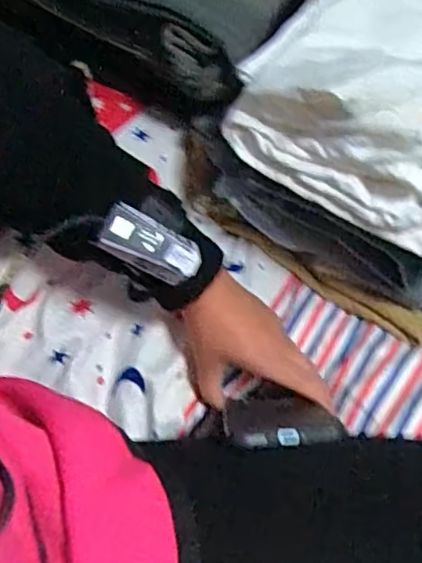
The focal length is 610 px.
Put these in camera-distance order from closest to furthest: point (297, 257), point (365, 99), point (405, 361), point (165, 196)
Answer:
1. point (365, 99)
2. point (165, 196)
3. point (405, 361)
4. point (297, 257)

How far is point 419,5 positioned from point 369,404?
35.2 centimetres

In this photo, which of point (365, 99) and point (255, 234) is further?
point (255, 234)

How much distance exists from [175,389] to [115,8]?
13.32 inches

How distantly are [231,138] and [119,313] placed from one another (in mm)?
191

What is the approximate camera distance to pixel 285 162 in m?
0.496

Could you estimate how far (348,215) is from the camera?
0.488m

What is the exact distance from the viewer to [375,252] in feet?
1.677

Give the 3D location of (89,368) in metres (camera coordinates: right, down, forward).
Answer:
(-0.103, 0.073, 0.565)

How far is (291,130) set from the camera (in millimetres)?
484

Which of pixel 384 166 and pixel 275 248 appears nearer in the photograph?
pixel 384 166

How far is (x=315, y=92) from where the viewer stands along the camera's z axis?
0.435 meters

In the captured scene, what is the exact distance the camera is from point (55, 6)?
572mm

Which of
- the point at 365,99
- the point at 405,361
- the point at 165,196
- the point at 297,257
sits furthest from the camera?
the point at 297,257

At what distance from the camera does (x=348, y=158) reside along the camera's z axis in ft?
1.532

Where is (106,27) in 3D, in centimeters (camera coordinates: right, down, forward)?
(-9.7, -23.6, 56.7)

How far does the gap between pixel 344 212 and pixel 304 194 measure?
36mm

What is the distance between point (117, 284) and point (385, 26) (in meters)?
0.335

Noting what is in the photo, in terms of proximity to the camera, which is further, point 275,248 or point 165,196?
point 275,248

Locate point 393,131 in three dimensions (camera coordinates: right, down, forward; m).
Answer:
(0.133, -0.109, 0.427)

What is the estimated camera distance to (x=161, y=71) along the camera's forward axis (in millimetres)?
579

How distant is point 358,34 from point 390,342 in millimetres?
280

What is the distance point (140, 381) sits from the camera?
543 mm
